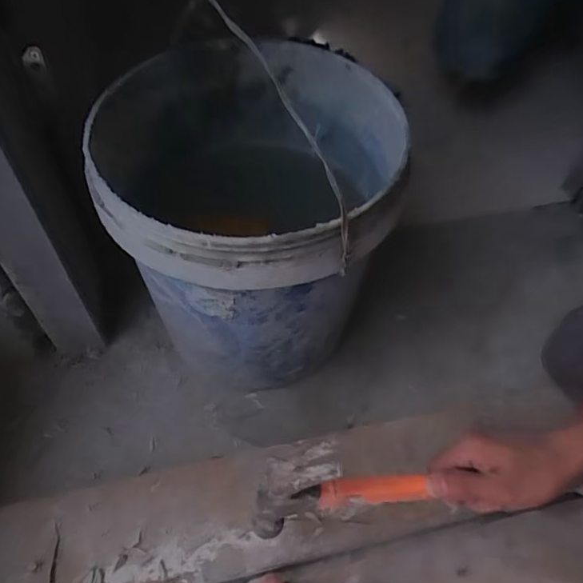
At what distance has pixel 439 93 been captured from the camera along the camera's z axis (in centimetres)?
113.2

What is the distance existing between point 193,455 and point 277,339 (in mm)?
196

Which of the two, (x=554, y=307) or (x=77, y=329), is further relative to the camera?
(x=554, y=307)

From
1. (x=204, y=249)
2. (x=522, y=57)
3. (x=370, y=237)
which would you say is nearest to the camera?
(x=204, y=249)

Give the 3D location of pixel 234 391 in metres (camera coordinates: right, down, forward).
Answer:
(-0.075, 0.132, 0.654)

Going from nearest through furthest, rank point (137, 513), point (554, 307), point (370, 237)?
point (370, 237)
point (137, 513)
point (554, 307)

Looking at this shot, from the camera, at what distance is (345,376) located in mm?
666

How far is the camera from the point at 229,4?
130.5 centimetres

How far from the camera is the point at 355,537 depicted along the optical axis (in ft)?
1.64

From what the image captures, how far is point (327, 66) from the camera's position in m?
0.56

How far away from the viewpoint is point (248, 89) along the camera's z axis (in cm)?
59.3

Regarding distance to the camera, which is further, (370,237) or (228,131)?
(228,131)

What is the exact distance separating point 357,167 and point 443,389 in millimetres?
308

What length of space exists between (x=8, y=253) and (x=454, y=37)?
0.92m

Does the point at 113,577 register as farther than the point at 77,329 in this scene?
No

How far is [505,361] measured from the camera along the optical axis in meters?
0.69

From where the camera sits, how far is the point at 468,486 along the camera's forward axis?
40.2 cm

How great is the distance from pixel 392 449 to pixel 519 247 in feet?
1.50

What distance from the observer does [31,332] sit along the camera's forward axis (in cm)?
61.9

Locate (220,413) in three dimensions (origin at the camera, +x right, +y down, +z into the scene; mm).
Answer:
(-92, 158, 639)

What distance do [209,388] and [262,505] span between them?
283mm

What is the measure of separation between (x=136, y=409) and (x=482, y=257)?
58.2 centimetres

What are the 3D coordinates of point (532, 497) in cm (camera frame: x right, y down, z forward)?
(19.1, 16.4, 39.2)
